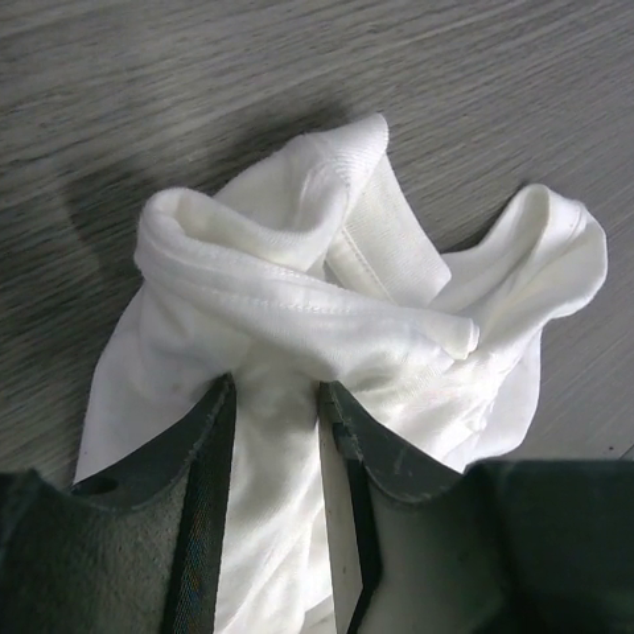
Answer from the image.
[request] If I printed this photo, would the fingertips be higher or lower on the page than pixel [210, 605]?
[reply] Higher.
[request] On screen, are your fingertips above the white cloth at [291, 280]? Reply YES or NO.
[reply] NO.
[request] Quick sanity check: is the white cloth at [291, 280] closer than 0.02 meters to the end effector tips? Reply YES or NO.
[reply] NO.
